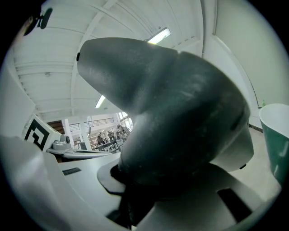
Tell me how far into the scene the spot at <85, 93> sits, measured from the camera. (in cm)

196.9 cm

